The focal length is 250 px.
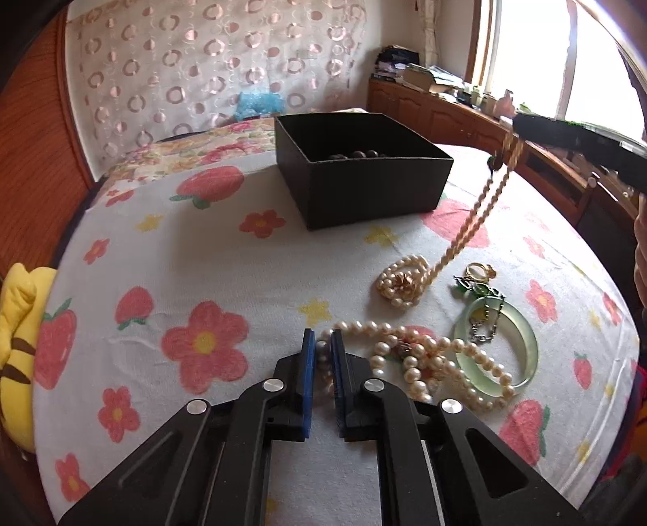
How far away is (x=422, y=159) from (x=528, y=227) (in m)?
0.18

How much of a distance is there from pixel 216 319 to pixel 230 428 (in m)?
0.09

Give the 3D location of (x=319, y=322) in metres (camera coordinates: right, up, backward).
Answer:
(-0.002, -0.027, -0.138)

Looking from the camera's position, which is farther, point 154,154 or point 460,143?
point 460,143

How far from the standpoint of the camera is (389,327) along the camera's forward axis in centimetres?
13.2

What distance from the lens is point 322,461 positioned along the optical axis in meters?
0.09

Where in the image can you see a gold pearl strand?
(462, 238)

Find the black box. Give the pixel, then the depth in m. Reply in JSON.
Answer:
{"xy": [363, 182], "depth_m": 0.164}

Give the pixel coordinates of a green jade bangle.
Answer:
(529, 346)

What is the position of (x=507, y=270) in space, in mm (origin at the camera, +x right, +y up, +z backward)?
(160, 4, -173)

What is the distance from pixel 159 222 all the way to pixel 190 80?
1.88m

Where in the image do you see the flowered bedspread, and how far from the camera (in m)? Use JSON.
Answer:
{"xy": [227, 259], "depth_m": 0.165}

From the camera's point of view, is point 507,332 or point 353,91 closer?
point 507,332

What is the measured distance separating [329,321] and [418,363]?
0.06 meters

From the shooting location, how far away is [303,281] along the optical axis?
15.6cm

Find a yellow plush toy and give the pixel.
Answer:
(14, 343)

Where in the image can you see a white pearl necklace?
[421,359]

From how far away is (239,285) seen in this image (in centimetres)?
15.2

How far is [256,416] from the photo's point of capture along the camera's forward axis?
0.06 metres

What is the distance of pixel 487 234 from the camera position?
0.20 m

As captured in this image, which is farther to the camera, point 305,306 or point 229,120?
point 229,120

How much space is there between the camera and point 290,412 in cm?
7.1

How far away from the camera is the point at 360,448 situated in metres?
0.10
